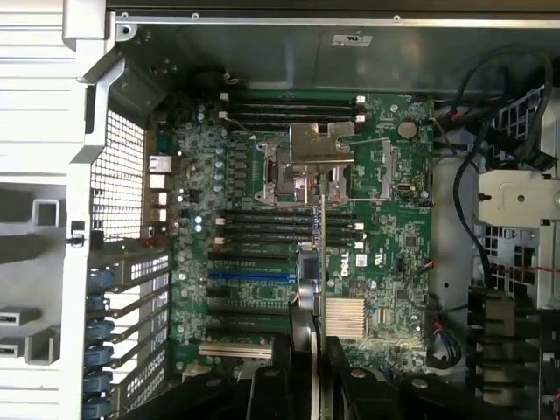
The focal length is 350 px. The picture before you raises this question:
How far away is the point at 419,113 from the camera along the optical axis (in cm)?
37.8

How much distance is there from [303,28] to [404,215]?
0.725 feet

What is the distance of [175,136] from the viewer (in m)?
0.39

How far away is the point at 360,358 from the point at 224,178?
24.8cm

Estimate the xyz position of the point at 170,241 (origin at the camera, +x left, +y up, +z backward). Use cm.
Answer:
(12.3, -3.1, -38.7)

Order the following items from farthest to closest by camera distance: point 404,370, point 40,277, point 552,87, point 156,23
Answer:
point 40,277 > point 404,370 > point 552,87 > point 156,23

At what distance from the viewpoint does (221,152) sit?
37.8cm

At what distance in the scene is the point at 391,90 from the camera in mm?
374

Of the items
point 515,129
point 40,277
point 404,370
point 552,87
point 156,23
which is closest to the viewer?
point 156,23

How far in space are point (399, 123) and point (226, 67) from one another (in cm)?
19.3

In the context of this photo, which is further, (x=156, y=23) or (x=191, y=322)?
(x=191, y=322)

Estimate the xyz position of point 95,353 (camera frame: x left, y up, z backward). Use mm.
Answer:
(138, -105, -257)

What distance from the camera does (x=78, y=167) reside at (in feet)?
0.78

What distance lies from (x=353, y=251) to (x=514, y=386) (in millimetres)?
185

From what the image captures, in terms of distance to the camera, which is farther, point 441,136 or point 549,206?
point 441,136

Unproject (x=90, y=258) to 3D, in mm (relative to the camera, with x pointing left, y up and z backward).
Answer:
(133, -31, -242)

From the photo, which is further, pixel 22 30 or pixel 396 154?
pixel 22 30

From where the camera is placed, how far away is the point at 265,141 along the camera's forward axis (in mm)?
384

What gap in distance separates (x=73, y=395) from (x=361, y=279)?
0.912 ft

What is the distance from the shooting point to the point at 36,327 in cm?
40.4

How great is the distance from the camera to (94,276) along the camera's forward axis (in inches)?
9.78

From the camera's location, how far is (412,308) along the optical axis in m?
0.38

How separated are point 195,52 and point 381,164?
219 mm
